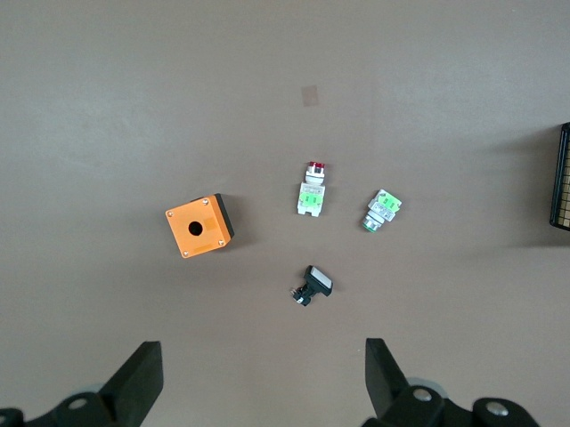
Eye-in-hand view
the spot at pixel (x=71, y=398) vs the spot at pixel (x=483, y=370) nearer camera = the spot at pixel (x=71, y=398)
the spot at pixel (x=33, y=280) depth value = 60.9 cm
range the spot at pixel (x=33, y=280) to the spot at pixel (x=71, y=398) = 63.7 cm
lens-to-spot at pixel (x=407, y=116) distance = 52.0 cm
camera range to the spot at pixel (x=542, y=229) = 54.0 cm
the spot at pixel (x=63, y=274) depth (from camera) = 60.3 cm
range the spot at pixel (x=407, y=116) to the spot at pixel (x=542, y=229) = 28.0 cm
